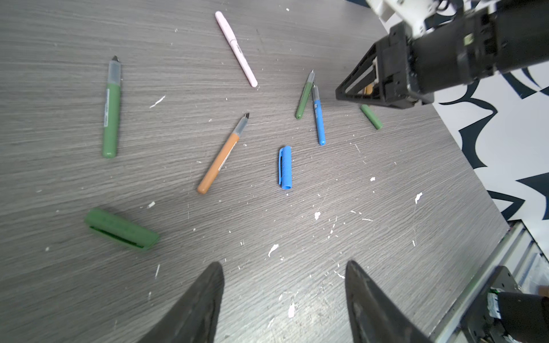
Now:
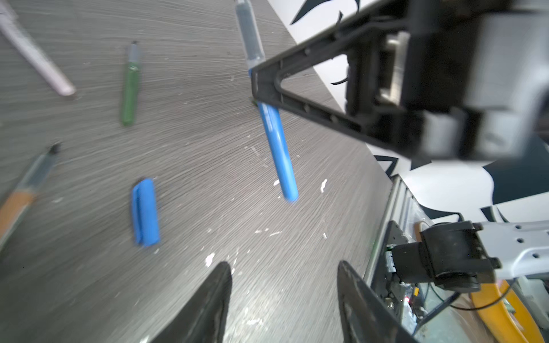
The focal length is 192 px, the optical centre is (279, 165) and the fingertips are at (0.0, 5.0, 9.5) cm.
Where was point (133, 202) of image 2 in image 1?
[279, 158]
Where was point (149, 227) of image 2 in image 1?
[287, 177]
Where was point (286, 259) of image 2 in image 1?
[373, 244]
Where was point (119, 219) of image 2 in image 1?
[271, 166]
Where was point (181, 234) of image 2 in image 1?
[302, 190]
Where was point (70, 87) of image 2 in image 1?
[256, 83]
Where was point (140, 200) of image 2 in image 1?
[283, 158]
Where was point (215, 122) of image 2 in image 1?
[330, 118]
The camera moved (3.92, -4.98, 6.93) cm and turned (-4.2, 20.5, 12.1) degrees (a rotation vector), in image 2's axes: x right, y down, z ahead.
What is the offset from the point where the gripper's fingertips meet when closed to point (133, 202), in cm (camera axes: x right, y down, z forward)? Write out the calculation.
Same point in image 1: (279, 158)
Lens distortion: small
Corrected for the turn = (279, 158) rotated by (4.2, -20.5, -12.1) degrees = (204, 151)
Parallax in x = 204 - 133 = 71 px
Pixels from centre = 204 - 279 = -75 px
Depth = (focal length * move right - pixels from centre * move ahead) / parallax = (192 * 3.92 - (-75) * 6.93) / 71 = (752.64 - (-519.75)) / 71 = 1272.39 / 71 = 17.9 cm
Right of the camera ~ -13.7 cm
Down from the camera ~ 3.3 cm
Offset = (right, down, depth) - fingertips = (-13.7, 3.3, 17.9) - (0.0, 5.0, 9.5) = (-13.7, -1.7, 8.4) cm
Is that point where the fingertips would close? no
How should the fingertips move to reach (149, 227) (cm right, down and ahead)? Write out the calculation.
Same point in image 1: (287, 177)
Lens distortion: small
Corrected for the turn = (287, 177) rotated by (4.2, -20.5, -12.1) degrees = (218, 169)
Parallax in x = 218 - 149 = 69 px
Pixels from centre = 218 - 279 = -61 px
Depth = (focal length * move right - pixels from centre * move ahead) / parallax = (192 * 3.92 - (-61) * 6.93) / 69 = (752.64 - (-422.73)) / 69 = 1175.37 / 69 = 17.0 cm
Right of the camera ~ -11.5 cm
Down from the camera ~ 5.3 cm
Offset = (right, down, depth) - fingertips = (-11.5, 5.3, 17.0) - (0.0, 5.0, 9.5) = (-11.5, 0.3, 7.5) cm
Is that point where the fingertips would close? no
